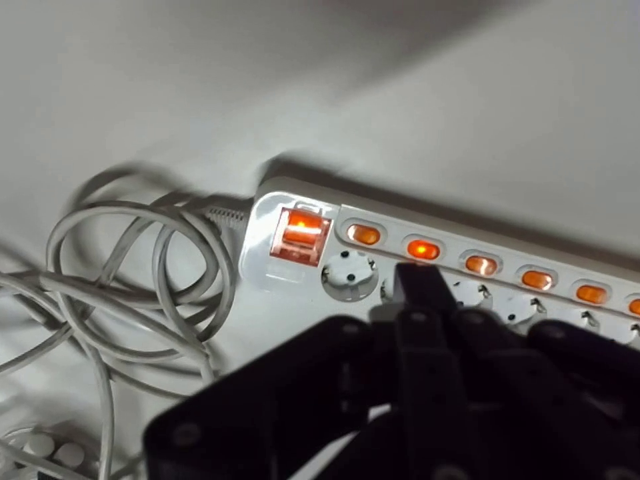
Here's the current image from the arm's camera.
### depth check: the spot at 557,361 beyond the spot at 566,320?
Nope

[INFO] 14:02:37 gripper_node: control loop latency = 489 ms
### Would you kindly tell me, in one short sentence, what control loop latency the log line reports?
The reported control loop latency is 489 ms.

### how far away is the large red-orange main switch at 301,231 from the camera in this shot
Approximately 0.316 meters

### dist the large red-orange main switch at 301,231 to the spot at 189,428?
Approximately 0.232 meters

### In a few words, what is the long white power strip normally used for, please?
Powering several electrical devices

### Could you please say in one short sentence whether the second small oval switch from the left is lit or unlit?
The second small oval switch from the left is lit.

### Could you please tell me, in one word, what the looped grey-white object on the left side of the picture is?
Cable

